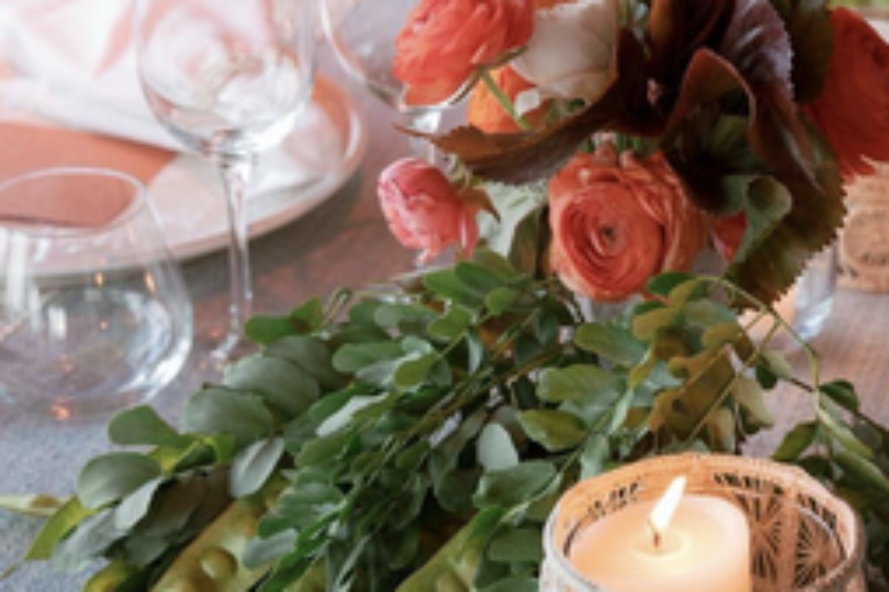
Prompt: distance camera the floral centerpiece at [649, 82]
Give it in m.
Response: 1.202 meters

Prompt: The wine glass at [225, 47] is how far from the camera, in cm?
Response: 140.8 centimeters

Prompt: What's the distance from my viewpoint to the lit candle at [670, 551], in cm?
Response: 111.8 centimeters

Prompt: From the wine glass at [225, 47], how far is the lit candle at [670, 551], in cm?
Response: 39.6 centimeters

